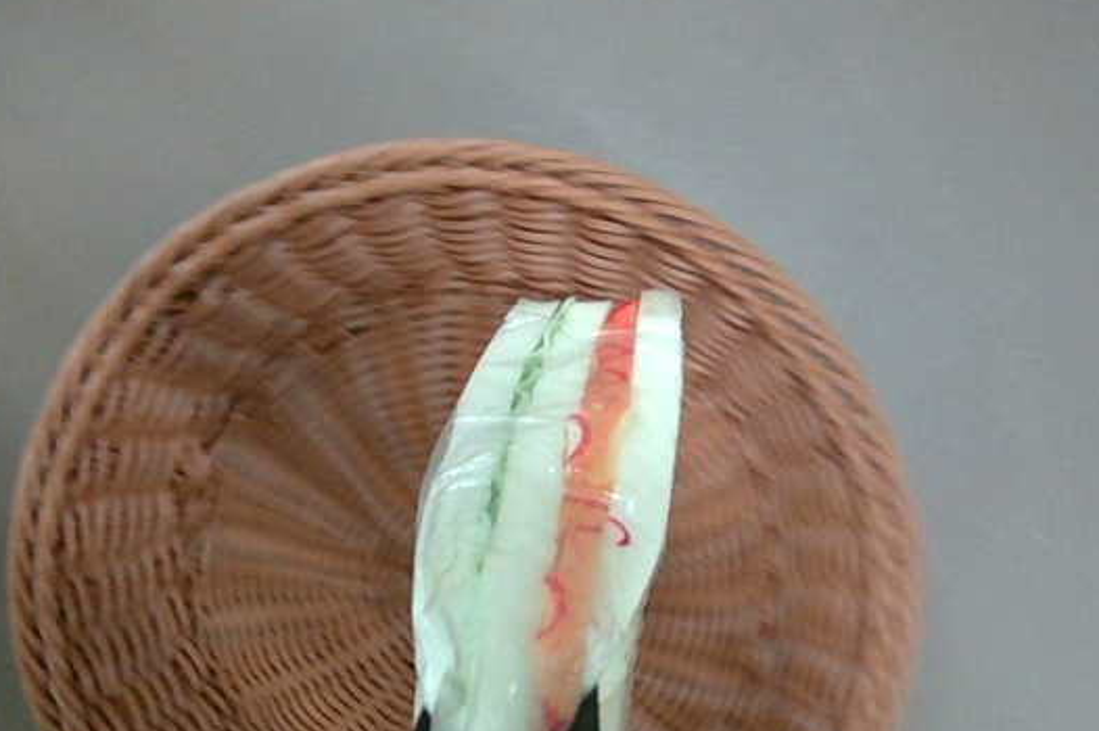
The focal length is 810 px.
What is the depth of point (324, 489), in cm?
30.1
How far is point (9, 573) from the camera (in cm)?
26.0
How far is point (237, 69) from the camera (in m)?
0.29
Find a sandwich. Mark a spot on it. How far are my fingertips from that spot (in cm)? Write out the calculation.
Where the fingertips would meet: pixel (520, 708), depth ≈ 16.3 cm
Sandwich: pixel (544, 562), depth ≈ 14.3 cm
Ahead = object depth − fingertip depth = 14.3 − 16.3 = -2.0 cm
Right of the fingertips ≈ 0.6 cm
Down from the fingertips ≈ -3.2 cm
Straight-line distance = √(ahead² + right² + down²) = √((-2.0)² + 0.6² + (-3.2)²) = 3.8 cm
